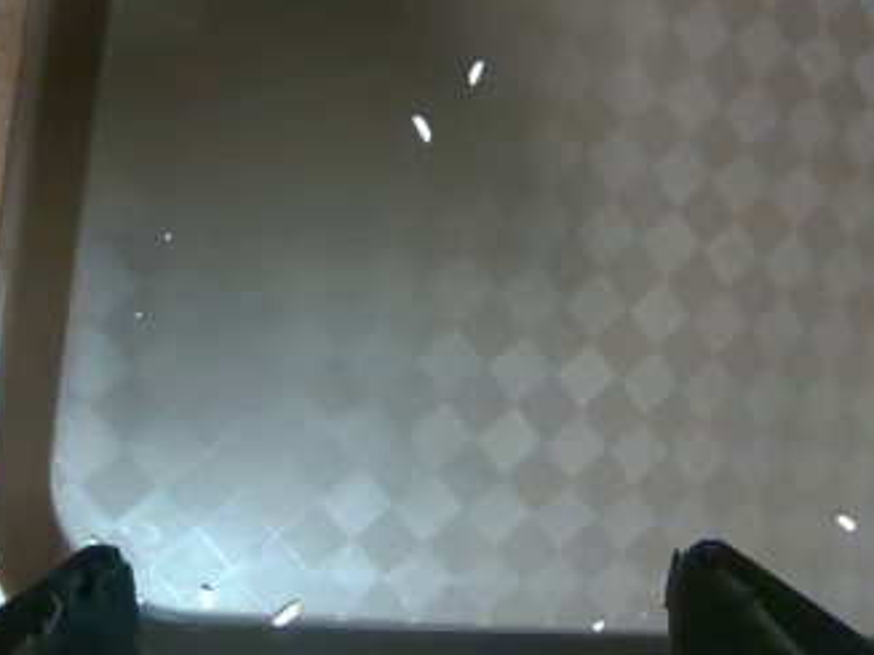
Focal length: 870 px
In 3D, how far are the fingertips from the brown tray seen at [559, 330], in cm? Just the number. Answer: 12.3
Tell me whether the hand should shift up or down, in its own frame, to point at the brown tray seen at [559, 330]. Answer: down
